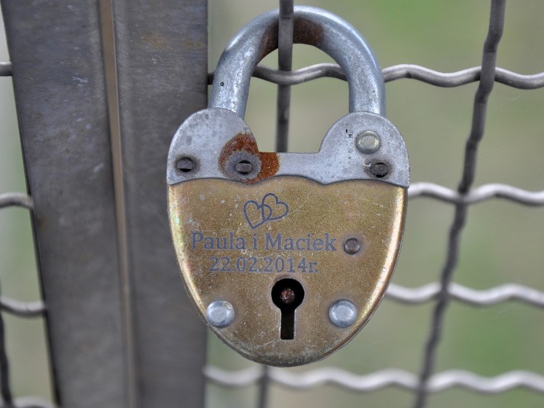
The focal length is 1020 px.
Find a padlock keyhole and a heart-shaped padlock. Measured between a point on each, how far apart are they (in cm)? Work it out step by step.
Padlock keyhole: pixel (288, 304), depth ≈ 26.6 cm
Heart-shaped padlock: pixel (287, 208), depth ≈ 26.4 cm
Difference across the image ≈ 2.5 cm
Depth difference = 26.6 - 26.4 = 0.2 cm
Straight-line distance = sqrt(difference across the image^2 + depth difference^2) = sqrt(2.5^2 + 0.2^2) = 2.5 cm
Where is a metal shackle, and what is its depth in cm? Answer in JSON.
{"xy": [303, 33], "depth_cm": 28.1}
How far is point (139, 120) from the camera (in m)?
0.298
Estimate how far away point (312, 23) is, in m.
0.278
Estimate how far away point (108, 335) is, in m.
0.339
